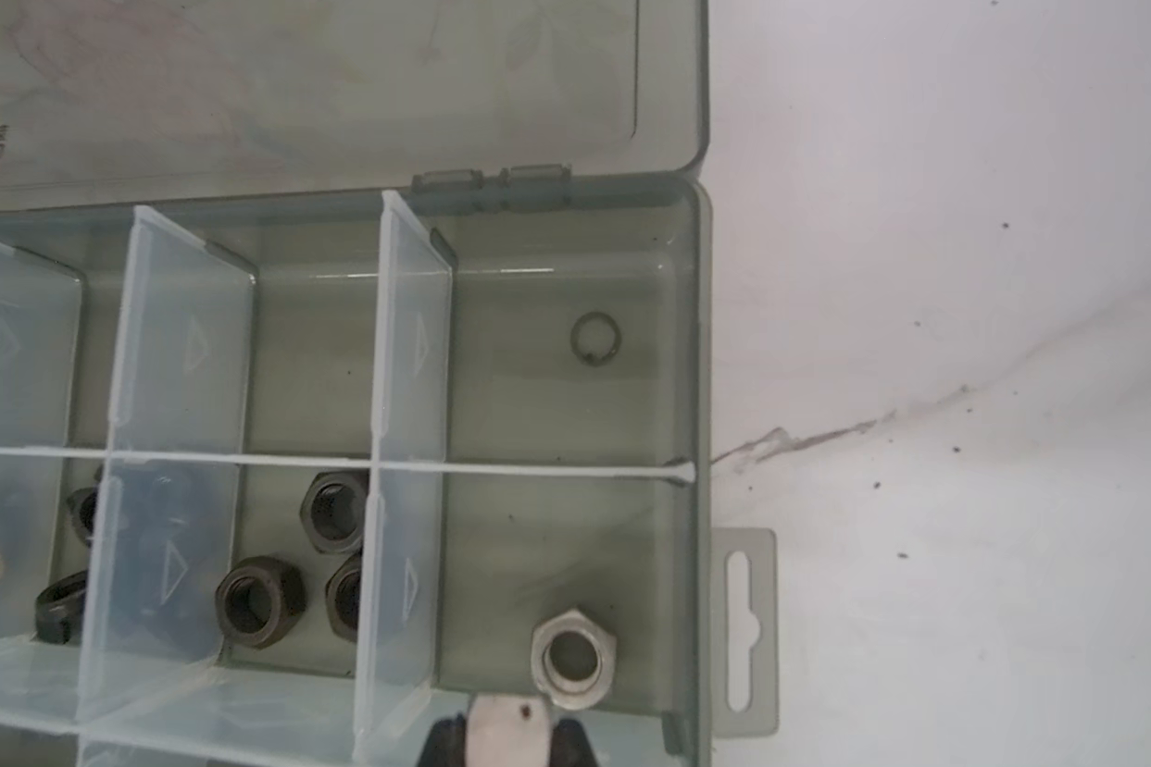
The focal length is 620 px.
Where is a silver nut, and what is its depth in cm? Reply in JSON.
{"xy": [556, 683], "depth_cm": 17.4}
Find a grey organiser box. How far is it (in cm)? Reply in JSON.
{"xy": [180, 263], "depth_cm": 18.1}
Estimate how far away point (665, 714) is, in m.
0.175
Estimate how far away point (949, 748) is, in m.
0.164
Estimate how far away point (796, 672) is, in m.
0.174
